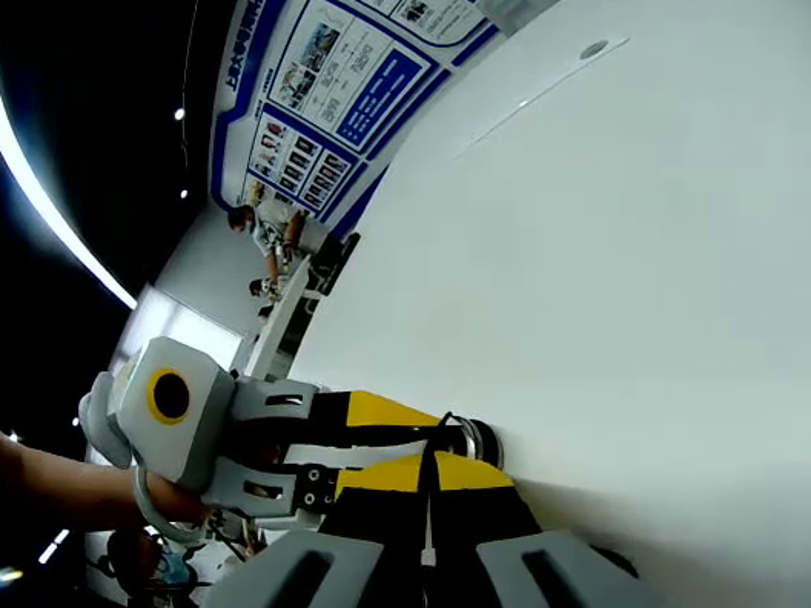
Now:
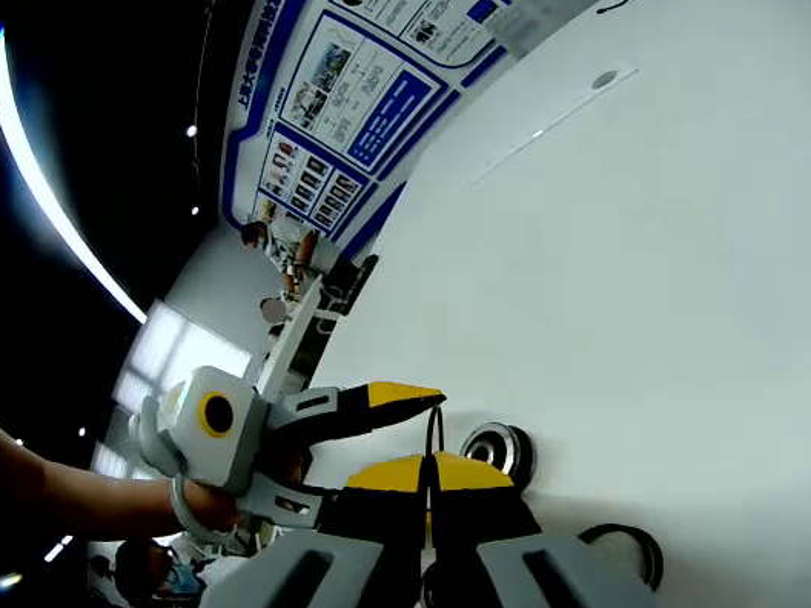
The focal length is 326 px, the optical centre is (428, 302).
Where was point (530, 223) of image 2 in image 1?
[509, 196]
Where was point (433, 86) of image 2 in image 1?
[424, 65]
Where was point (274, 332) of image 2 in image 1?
[263, 313]
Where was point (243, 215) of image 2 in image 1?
[232, 197]
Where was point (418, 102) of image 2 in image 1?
[408, 81]
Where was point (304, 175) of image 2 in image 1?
[293, 155]
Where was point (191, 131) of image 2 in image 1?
[179, 114]
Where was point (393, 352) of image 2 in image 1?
[369, 333]
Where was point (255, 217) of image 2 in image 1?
[244, 198]
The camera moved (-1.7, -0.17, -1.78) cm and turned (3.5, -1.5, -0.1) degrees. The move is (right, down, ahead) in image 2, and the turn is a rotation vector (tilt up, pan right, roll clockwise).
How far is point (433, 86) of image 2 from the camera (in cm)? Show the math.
Match in image 1: (424, 65)
Lens distortion: too large to triangulate
Depth ≈ 186.5 cm
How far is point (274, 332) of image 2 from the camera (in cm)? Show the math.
Match in image 1: (263, 313)
Lens distortion: too large to triangulate
Depth ≈ 303.2 cm
